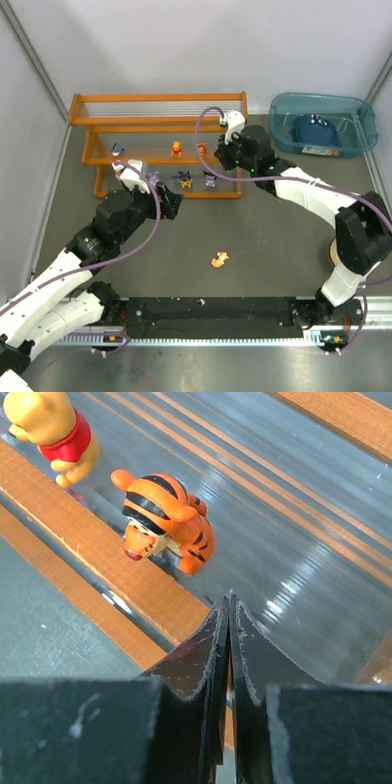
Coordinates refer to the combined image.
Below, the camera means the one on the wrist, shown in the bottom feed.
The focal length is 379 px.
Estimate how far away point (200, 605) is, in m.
0.156
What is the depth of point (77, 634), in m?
0.316
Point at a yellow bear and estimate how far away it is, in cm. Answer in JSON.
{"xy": [52, 423], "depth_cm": 14.9}
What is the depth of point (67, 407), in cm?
15.2
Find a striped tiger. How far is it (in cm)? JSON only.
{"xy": [164, 519], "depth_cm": 12.5}
